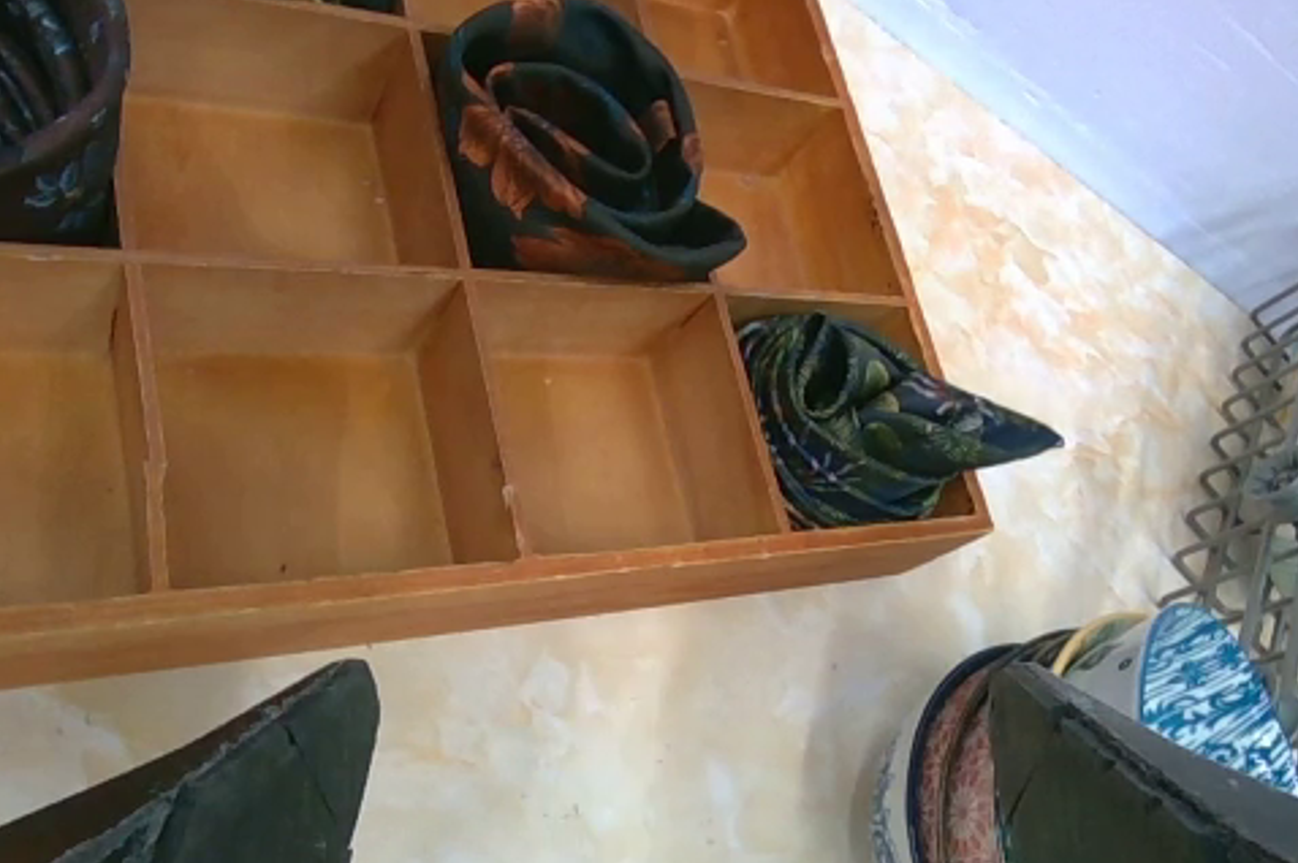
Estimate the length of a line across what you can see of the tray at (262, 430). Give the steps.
Real span: about 17.8 cm
Opposite edges: (316, 5), (394, 635)
Span in the image = sqrt((394 - 316)^2 + (635 - 5)^2) = 635 px
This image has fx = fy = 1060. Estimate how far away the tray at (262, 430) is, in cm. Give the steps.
Depth = focal length * real span / span in the image = 1060 * 17.8 / 635 = 29.7 cm
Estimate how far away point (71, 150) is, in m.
0.220
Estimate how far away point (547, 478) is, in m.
0.333
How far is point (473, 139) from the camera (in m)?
0.284
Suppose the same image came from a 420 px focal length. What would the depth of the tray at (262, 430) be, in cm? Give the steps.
Depth = focal length * real span / span in the image = 420 * 17.8 / 635 = 11.8 cm
